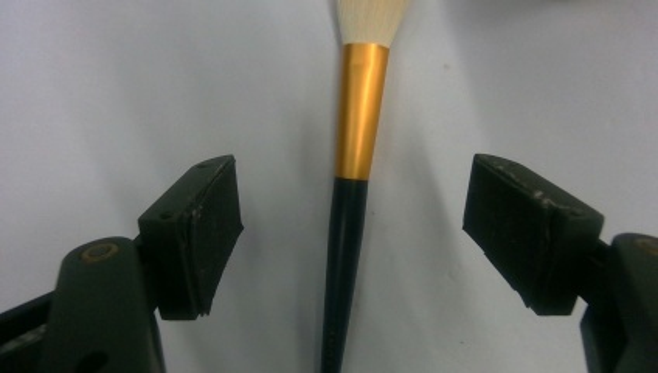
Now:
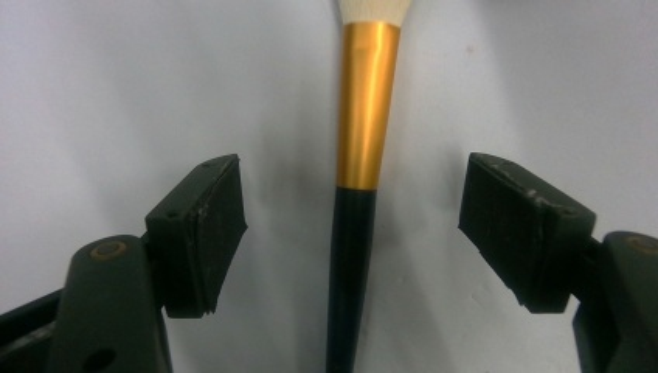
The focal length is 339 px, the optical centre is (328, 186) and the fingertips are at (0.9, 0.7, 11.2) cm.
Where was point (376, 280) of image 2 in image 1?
[366, 259]
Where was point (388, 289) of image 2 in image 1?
[377, 268]
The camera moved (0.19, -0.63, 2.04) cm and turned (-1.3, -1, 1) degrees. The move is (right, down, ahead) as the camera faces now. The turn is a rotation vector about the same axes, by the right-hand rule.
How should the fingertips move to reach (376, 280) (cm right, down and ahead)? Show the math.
Same point in image 1: (366, 259)
Lens distortion: small
Corrected for the turn = (366, 259) rotated by (1.3, 1, -1) degrees = (373, 250)
Shift in y = 250 - 280 = -30 px
Pixels from centre = 250 - 186 = 64 px
Depth = (focal length * move down - pixels from centre * move ahead) / shift = (339 * (-0.63) - 64 * 2.04) / (-30) = (-213.57 - 130.56) / (-30) = -344.13 / (-30) = 11.5 cm
Right of the camera = (x - centre x) * depth / focal length = (376 - 328) * 11.5 / 339 = 1.6 cm
Down from the camera = (y - centre y) * depth / focal length = (280 - 186) * 11.5 / 339 = 3.2 cm
From the fingertips = (right, down, depth) - fingertips = (1.6, 3.2, 11.5) - (0.9, 0.7, 11.2) = (0.7, 2.5, 0.3) cm
Between the fingers? no
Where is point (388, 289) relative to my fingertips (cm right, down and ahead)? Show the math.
Same point in image 1: (377, 268)
Lens distortion: small
Corrected for the turn = (377, 268) rotated by (1.3, 1, -1) degrees = (384, 259)
Shift in y = 259 - 289 = -30 px
Pixels from centre = 259 - 186 = 73 px
Depth = (focal length * move down - pixels from centre * move ahead) / shift = (339 * (-0.63) - 73 * 2.04) / (-30) = (-213.57 - 148.92) / (-30) = -362.49 / (-30) = 12.1 cm
Right of the camera = (x - centre x) * depth / focal length = (388 - 328) * 12.1 / 339 = 2.1 cm
Down from the camera = (y - centre y) * depth / focal length = (289 - 186) * 12.1 / 339 = 3.7 cm
From the fingertips = (right, down, depth) - fingertips = (2.1, 3.7, 12.1) - (0.9, 0.7, 11.2) = (1.2, 3.0, 0.9) cm
Between the fingers? no
